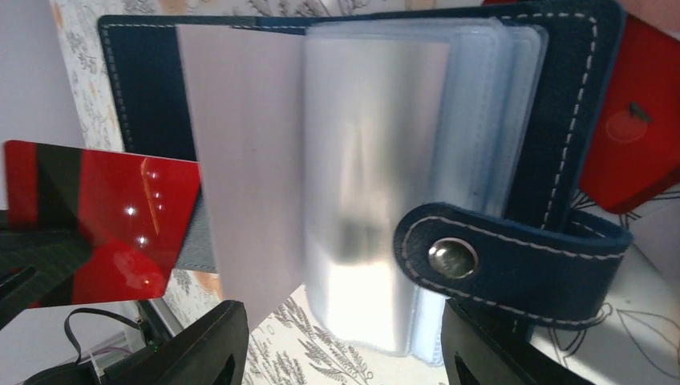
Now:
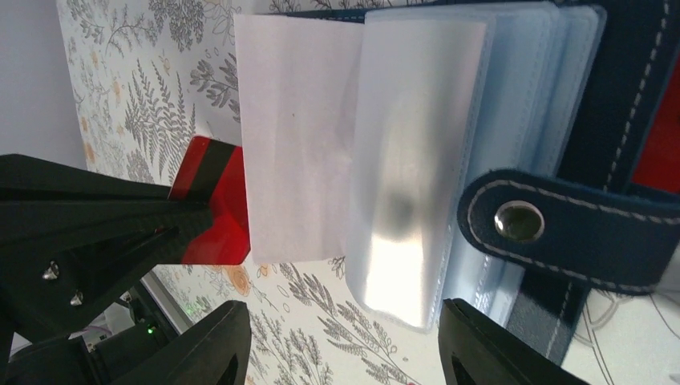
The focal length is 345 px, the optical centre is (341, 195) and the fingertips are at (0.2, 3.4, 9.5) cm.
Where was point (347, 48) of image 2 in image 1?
[289, 63]
